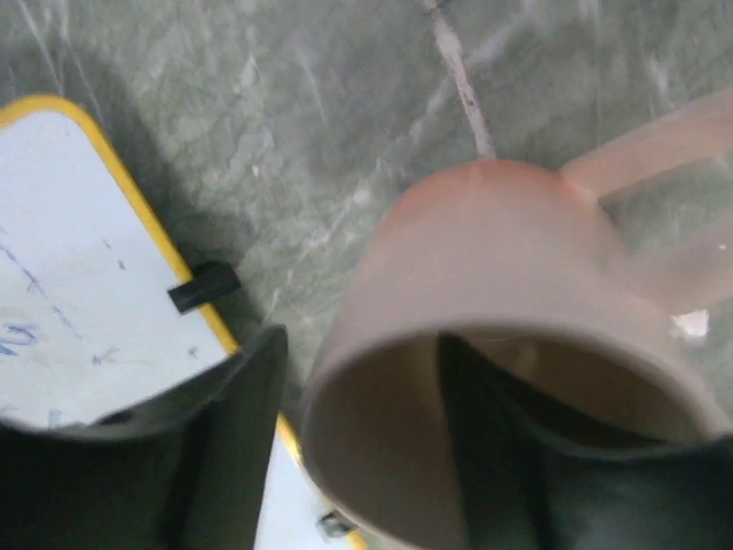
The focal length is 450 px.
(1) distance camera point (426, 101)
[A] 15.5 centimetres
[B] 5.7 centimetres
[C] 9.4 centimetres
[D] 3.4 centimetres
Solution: A
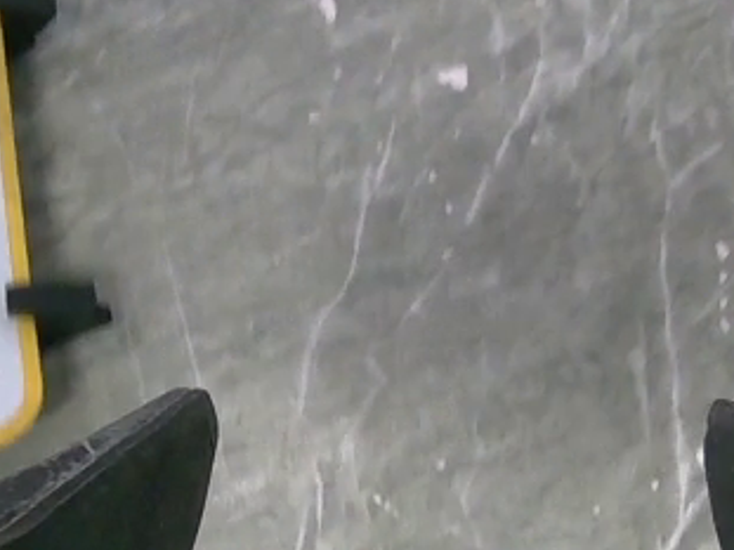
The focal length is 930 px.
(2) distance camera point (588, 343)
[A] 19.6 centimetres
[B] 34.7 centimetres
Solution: B
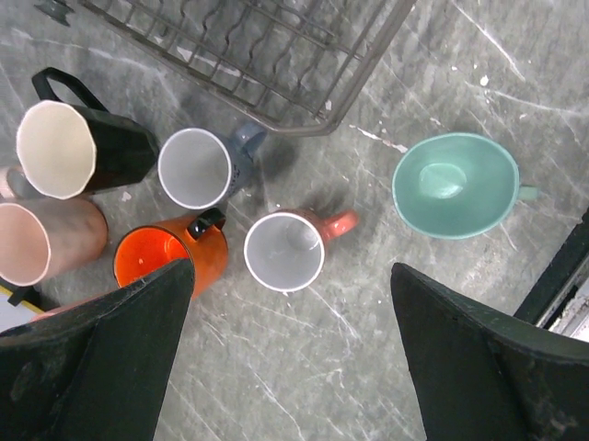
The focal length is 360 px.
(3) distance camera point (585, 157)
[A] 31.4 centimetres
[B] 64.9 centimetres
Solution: A
